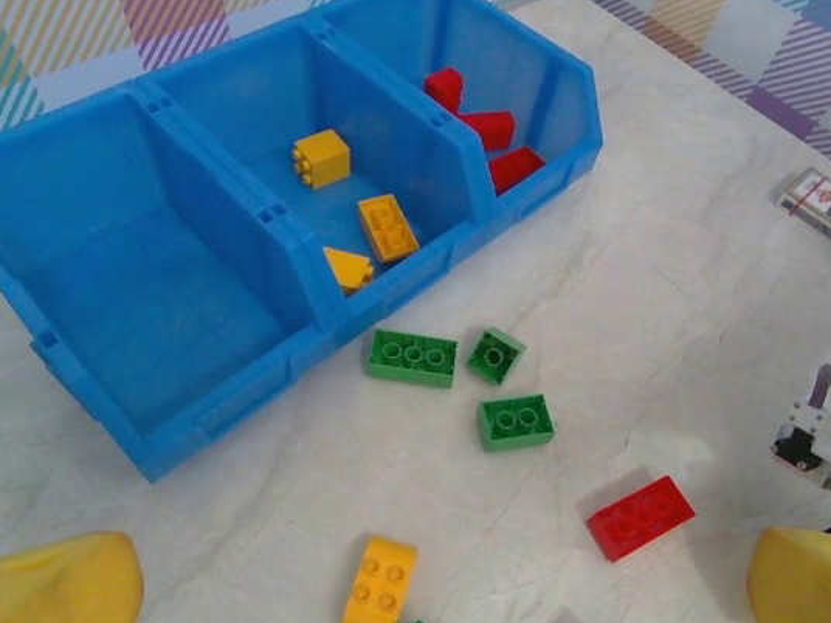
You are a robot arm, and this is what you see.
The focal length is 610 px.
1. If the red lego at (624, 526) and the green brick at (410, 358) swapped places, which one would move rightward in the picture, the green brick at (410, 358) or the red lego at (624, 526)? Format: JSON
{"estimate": "the green brick"}
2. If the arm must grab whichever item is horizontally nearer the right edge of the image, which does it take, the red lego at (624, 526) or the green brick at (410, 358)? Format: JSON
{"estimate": "the red lego"}
